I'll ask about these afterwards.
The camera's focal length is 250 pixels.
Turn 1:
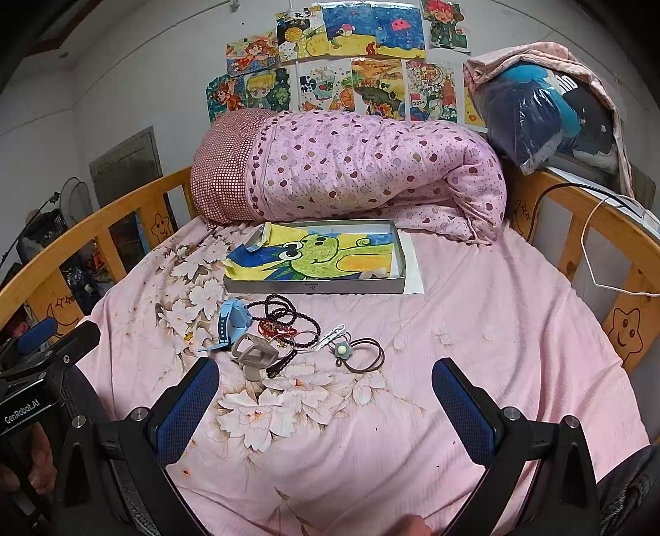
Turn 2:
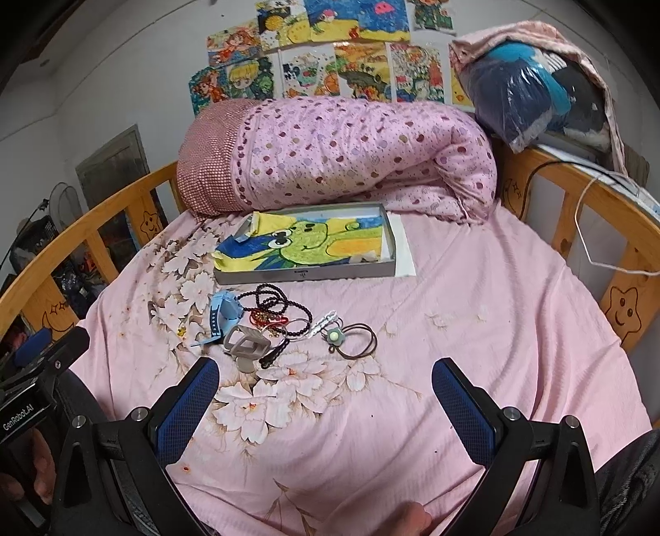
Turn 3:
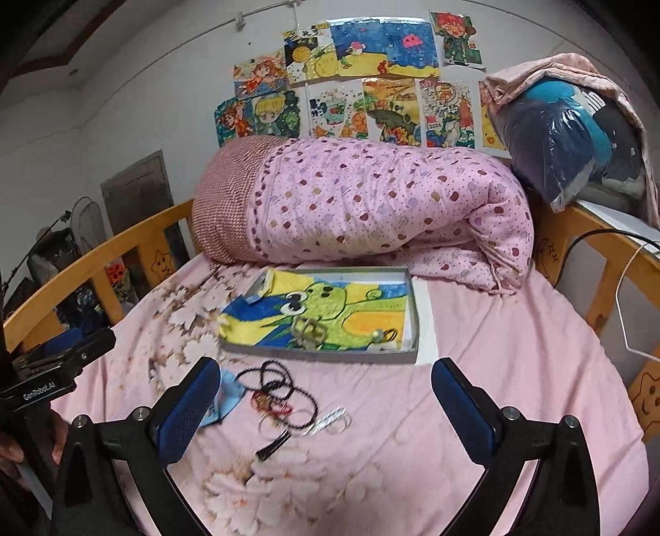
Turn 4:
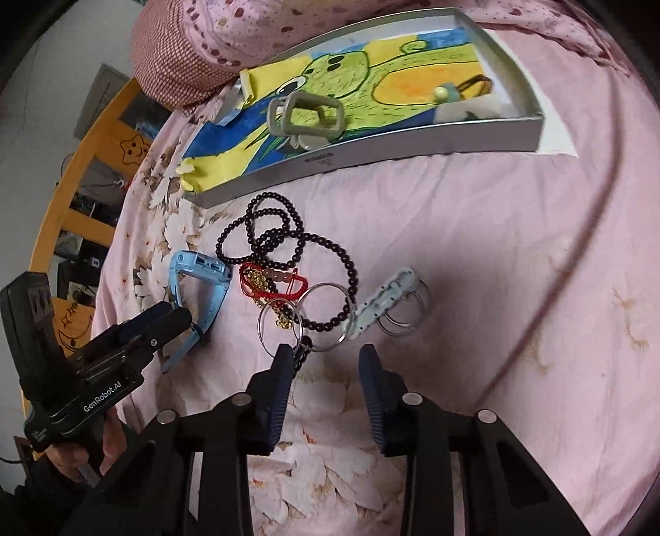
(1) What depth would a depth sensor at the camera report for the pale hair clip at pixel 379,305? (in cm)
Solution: 14.6
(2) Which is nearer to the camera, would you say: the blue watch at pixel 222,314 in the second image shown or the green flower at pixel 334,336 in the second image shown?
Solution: green flower
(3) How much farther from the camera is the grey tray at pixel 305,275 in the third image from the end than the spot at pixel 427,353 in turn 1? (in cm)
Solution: 12.9
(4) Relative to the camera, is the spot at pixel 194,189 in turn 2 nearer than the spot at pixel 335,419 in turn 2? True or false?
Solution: false
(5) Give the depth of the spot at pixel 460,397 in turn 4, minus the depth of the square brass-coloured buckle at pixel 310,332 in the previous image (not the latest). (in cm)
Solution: -35.1
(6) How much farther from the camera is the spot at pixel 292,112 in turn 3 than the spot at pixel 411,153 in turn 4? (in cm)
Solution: 88.7
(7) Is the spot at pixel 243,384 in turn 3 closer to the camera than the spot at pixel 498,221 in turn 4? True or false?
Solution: false
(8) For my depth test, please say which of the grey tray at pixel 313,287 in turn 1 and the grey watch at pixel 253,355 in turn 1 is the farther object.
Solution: grey tray
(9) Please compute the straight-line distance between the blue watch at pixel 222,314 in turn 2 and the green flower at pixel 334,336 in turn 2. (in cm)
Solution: 19.0
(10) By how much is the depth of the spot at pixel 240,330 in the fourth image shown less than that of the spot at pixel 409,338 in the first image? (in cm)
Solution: 14.6
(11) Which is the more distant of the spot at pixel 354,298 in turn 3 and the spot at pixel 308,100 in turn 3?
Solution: spot at pixel 308,100 in turn 3
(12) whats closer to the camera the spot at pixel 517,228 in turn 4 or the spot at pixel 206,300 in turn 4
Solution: spot at pixel 517,228 in turn 4
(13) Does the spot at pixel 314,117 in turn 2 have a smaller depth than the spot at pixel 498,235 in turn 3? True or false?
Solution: false
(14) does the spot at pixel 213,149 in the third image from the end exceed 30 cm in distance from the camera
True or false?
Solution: true
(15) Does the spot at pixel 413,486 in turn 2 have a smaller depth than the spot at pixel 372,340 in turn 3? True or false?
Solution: true
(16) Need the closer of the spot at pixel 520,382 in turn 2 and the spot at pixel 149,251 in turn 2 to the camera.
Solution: spot at pixel 520,382 in turn 2
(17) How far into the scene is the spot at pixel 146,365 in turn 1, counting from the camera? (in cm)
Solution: 33.0
